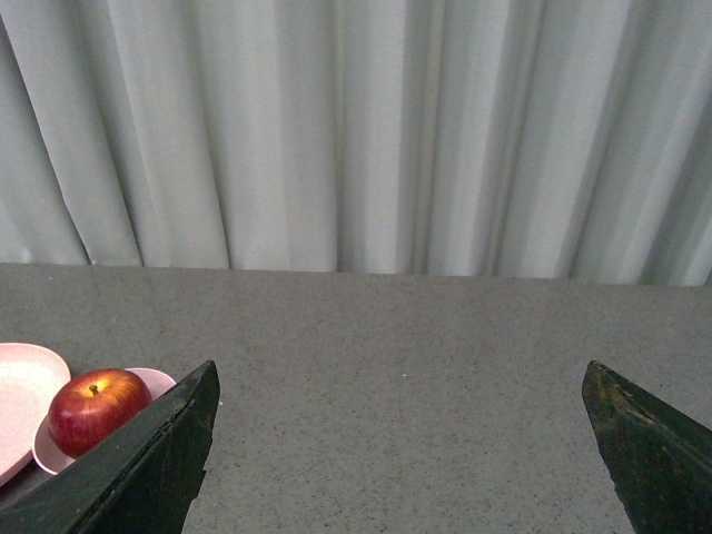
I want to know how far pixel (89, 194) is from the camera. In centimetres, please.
64 centimetres.
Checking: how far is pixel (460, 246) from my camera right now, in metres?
0.71 metres.
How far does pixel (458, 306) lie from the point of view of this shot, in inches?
25 inches.
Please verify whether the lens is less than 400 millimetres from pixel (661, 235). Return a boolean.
False
